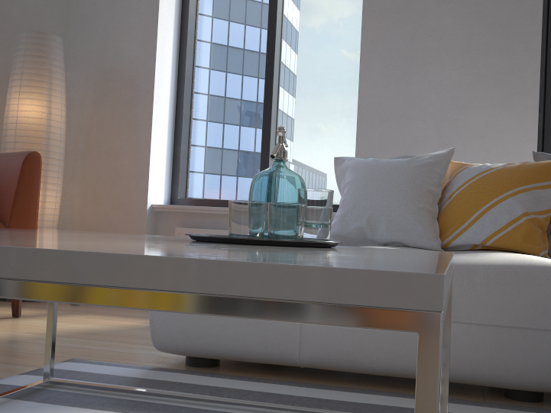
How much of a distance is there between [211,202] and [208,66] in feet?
3.16

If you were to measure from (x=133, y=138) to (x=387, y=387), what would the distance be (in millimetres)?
2724

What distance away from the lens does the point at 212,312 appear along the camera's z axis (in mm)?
636

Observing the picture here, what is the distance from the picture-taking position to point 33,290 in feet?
2.25

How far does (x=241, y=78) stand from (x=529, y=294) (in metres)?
3.10

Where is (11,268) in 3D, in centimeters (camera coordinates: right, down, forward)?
(-27, 6, 69)

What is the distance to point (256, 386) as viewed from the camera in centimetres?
200

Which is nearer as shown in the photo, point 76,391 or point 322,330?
point 76,391

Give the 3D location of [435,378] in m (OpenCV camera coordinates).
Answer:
(0.14, 0.15, 0.58)

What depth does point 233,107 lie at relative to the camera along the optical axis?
4649 millimetres

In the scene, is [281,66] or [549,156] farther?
[281,66]

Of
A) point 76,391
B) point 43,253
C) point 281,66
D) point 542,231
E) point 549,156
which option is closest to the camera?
point 43,253

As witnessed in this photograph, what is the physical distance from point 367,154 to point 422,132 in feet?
1.09

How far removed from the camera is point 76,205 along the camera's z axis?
440cm

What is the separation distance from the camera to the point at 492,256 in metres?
2.06

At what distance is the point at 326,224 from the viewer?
4.64 ft

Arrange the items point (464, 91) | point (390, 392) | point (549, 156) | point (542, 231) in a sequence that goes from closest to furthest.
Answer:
point (390, 392)
point (542, 231)
point (549, 156)
point (464, 91)

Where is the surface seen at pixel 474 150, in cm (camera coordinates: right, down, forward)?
(111, -32, 376)

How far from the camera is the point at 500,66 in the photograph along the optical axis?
3746 mm

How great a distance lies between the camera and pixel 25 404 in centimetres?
169

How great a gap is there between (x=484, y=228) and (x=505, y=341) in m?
0.67

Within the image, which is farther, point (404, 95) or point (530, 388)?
point (404, 95)

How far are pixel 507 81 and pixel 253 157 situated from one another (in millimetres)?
1717
